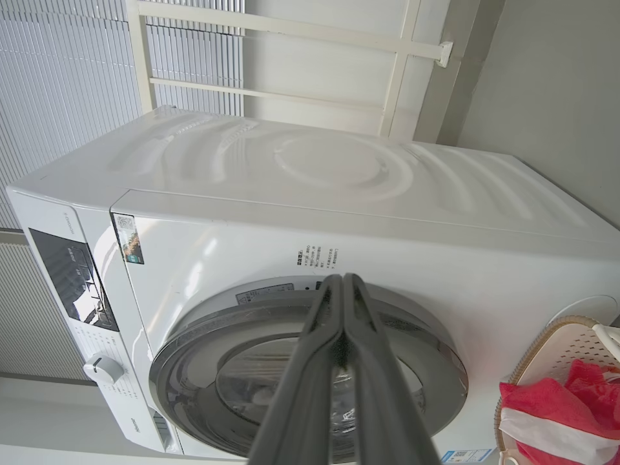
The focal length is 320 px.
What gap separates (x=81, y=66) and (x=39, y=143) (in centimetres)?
36.1

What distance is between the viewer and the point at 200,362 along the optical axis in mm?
446

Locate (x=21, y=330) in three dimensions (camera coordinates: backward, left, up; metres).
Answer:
(-1.685, 1.501, -0.510)

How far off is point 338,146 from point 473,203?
27.4cm

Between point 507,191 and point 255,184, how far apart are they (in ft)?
1.33

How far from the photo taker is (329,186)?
1.492ft

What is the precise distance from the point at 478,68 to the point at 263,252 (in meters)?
0.86

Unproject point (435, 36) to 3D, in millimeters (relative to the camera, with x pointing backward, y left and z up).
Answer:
(-970, -402, 631)

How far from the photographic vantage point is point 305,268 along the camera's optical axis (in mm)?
377

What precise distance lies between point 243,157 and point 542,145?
59.7cm

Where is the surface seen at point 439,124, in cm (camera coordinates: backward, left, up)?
(-94.8, -40.1, 33.6)

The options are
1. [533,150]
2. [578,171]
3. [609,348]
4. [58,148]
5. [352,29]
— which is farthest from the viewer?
[58,148]

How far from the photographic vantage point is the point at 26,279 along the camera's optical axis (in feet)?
4.94

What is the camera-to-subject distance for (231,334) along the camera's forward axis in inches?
15.83

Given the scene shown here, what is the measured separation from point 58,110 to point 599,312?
5.150 feet

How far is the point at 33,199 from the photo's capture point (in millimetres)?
361

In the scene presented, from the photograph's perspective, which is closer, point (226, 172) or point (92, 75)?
point (226, 172)

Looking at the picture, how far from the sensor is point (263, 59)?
1019 mm

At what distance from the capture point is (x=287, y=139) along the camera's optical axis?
24.02 inches

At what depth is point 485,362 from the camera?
45.9 cm

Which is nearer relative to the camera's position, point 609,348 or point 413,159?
point 609,348

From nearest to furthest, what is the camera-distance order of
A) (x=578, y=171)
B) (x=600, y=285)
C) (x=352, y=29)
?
(x=600, y=285) → (x=578, y=171) → (x=352, y=29)

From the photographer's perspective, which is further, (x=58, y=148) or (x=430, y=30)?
(x=58, y=148)
